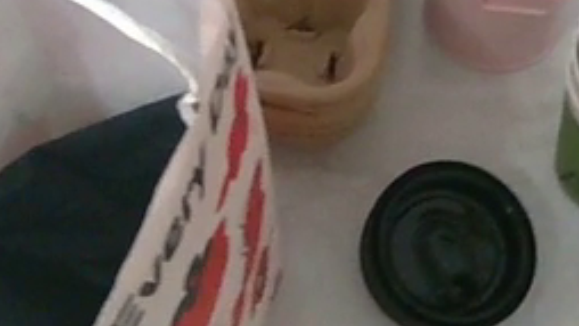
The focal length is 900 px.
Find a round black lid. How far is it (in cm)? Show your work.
Position in the image: (447, 249)
Opposite edges: (385, 315), (511, 189)
Size in pixels = √((511 - 385)² + (315 - 189)²) = 178 px
Real size ≈ 9.4 cm
Depth = focal length × real size / size in pixels = 900 × 9.4 / 178 = 47.5 cm
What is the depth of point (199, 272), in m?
0.29
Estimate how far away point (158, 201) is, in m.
0.24
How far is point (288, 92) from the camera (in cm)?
47.5
